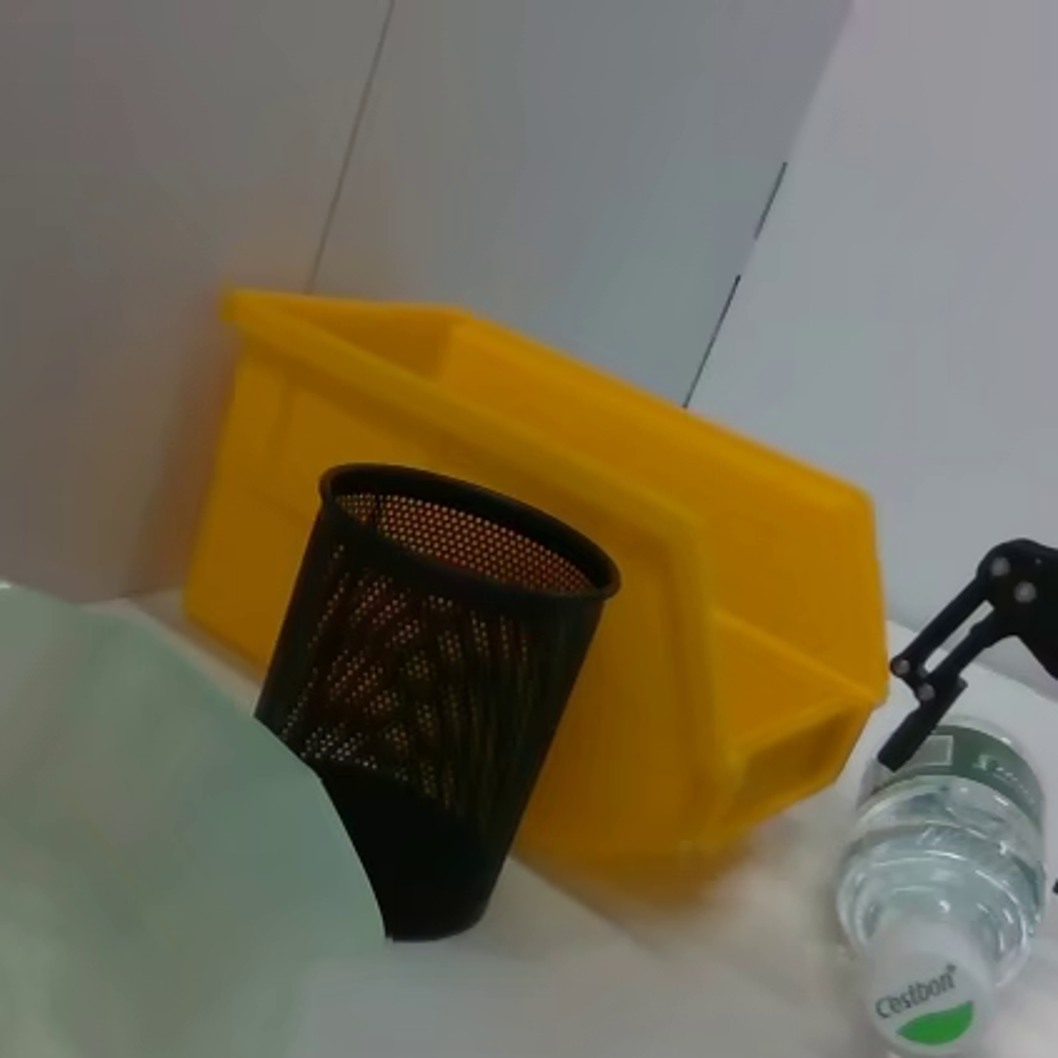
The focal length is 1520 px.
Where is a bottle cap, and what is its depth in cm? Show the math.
Location: (929, 981)
Opposite edges: (930, 921), (930, 1054)
Span in pixels = 1054 - 921 = 133 px
True span ≈ 3.4 cm
Distance = focal length × true span / span in pixels = 1520 × 3.4 / 133 = 38.9 cm
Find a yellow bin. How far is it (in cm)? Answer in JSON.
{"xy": [701, 694], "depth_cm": 41.6}
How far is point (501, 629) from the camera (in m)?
0.368
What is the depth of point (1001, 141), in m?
0.797
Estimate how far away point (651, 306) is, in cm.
80.2
